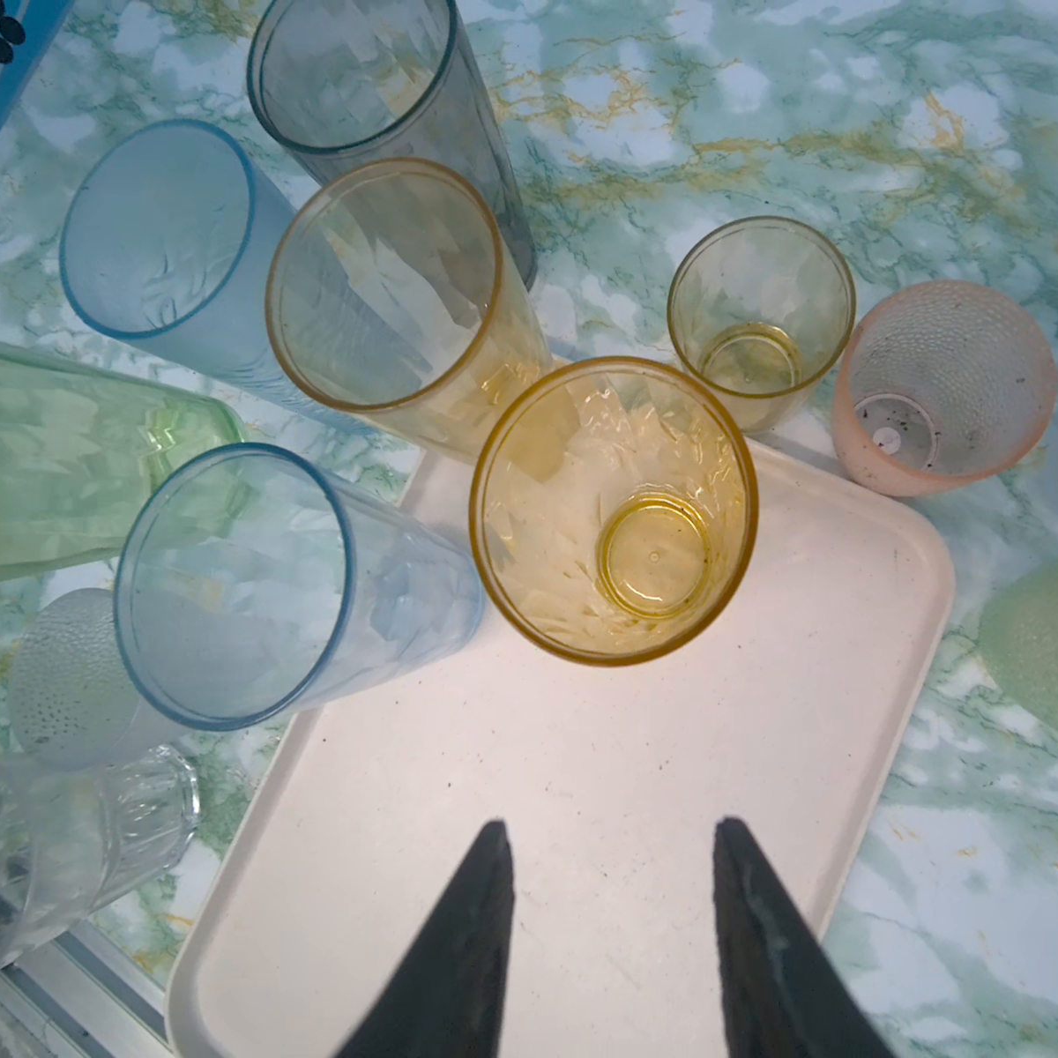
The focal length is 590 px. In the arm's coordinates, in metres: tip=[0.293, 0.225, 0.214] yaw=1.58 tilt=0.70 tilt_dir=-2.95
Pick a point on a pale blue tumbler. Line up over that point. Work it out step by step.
Pale blue tumbler: pixel (177, 218)
Spot straight below the gripper: (667, 715)
Gap right in the picture ≈ -0.198 m
Gap up in the picture ≈ 0.198 m
Picture right, in the arm's axes = (cos(yaw), sin(yaw)) = (cos(1.58), sin(1.58)) = (-0.009, 1.000)
Picture up, in the arm's axes = (-sin(yaw), cos(yaw)) = (-1.000, -0.009)
Move = gap right × picture right + gap up × picture up = -0.198 × (-0.009, 1.000) + 0.198 × (-1.000, -0.009) = (-0.196, -0.200) m
Goal = tip + move = (0.293, 0.225) + (-0.196, -0.200) = (0.097, 0.025) m
Distance to move = √((-0.196)² + (-0.200)²) = 0.280 m
Lined up before the move (within 0.02 m)? 0.280 ≥ 0.02, so no
